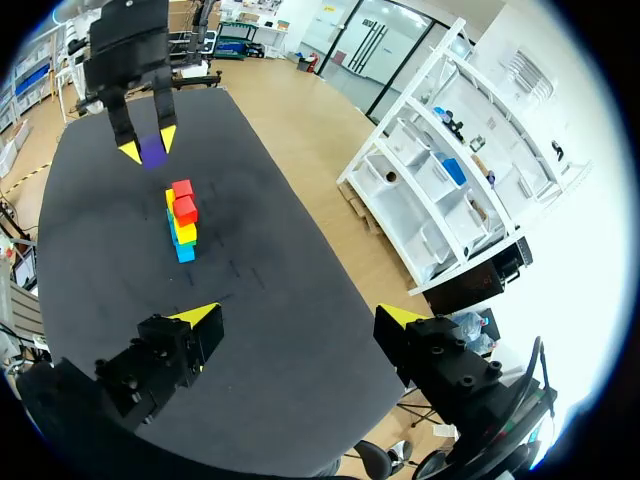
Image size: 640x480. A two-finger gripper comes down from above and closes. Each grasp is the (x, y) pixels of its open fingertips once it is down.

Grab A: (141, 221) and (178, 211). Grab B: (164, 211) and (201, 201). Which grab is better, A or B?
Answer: B

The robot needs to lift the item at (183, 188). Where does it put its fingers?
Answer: [[167, 214], [200, 206]]

